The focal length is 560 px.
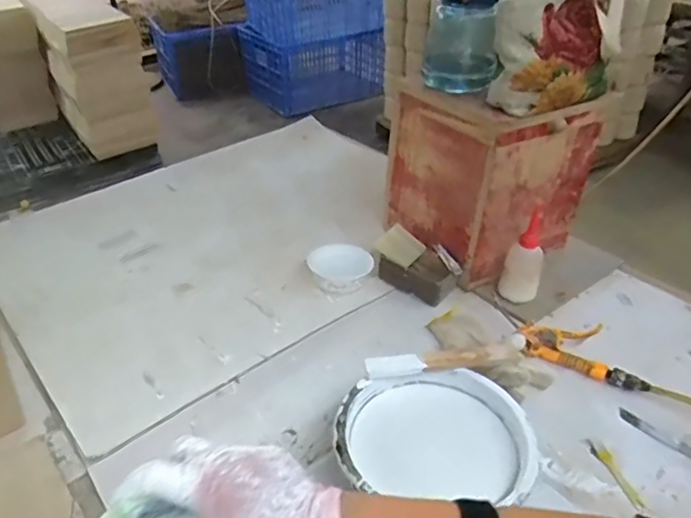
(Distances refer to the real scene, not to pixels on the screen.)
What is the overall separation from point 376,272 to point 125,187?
2.159 feet

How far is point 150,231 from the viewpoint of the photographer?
44.47 inches

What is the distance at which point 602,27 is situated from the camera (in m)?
0.817

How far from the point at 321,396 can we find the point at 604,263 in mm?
607

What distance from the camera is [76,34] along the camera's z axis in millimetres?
2362

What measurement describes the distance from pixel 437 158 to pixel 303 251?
30.2 centimetres

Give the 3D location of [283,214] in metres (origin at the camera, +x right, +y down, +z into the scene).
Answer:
(-0.130, -0.092, 1.154)

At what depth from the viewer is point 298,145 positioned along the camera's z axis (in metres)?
1.453

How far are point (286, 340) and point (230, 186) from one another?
0.485m

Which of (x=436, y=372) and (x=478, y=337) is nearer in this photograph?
(x=436, y=372)

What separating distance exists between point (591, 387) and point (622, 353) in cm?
12.6

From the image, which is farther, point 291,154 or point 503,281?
point 291,154

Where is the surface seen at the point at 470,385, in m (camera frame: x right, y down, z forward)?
(0.159, 0.162, 0.725)

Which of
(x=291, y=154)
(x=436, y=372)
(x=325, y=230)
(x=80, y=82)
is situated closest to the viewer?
(x=436, y=372)

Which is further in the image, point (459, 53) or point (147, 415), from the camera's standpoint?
point (459, 53)

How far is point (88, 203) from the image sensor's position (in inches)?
47.96

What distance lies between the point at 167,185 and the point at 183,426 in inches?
27.06

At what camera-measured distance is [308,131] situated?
153.6 centimetres

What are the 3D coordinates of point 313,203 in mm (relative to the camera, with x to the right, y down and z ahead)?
(-68, -117, 1182)

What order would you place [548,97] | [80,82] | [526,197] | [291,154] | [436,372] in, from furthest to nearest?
[80,82] > [291,154] > [526,197] > [548,97] > [436,372]

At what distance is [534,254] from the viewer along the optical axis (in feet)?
3.069

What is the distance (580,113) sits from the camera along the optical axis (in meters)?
0.945

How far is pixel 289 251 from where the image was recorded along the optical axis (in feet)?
3.497
